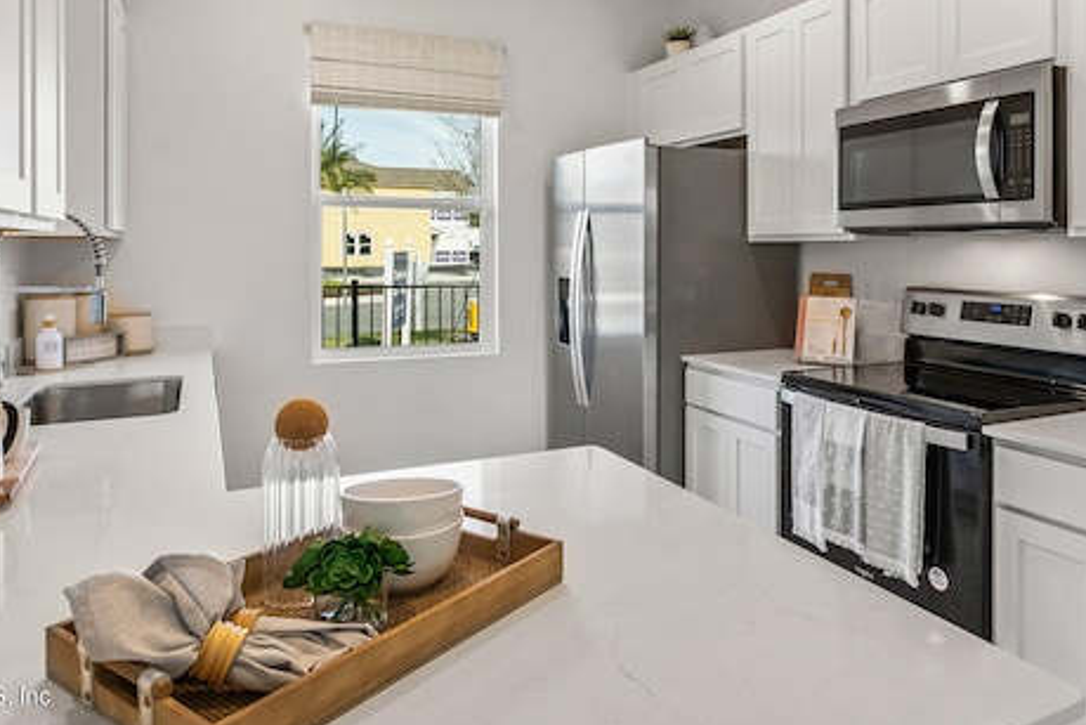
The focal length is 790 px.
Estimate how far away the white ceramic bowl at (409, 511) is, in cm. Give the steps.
Edges: (341, 512), (462, 501)
Real size ≈ 14.1 cm
Apparent size = √((462 − 341)² + (512 − 501)²) = 121 px
Depth = focal length × real size ÷ apparent size = 790 × 14.1 ÷ 121 = 92.1 cm
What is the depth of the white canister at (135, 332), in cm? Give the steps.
Edges: (108, 327), (155, 327)
Real size ≈ 18.1 cm
Apparent size = 155 − 108 = 47 px
Depth = focal length × real size ÷ apparent size = 790 × 18.1 ÷ 47 = 304.2 cm
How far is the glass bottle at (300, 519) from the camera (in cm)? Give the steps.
Edges: (303, 397), (299, 613)
Real size ≈ 26.9 cm
Apparent size = √((303 − 299)² + (613 − 397)²) = 216 px
Depth = focal length × real size ÷ apparent size = 790 × 26.9 ÷ 216 = 98.4 cm
